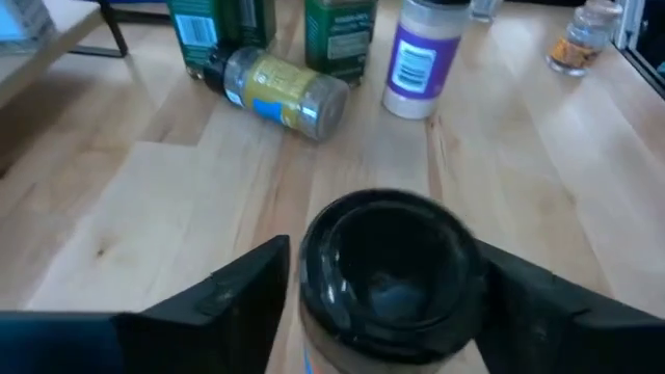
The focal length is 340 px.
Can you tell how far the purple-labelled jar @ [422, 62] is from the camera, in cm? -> About 24 centimetres.
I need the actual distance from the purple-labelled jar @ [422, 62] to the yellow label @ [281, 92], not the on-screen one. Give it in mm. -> About 101 millimetres.
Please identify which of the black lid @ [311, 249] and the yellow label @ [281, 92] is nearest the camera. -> Going with the black lid.
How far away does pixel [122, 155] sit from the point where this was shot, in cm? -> The camera is 23 centimetres from pixel [122, 155].
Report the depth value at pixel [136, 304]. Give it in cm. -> Approximately 17 centimetres.
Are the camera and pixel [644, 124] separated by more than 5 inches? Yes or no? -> yes
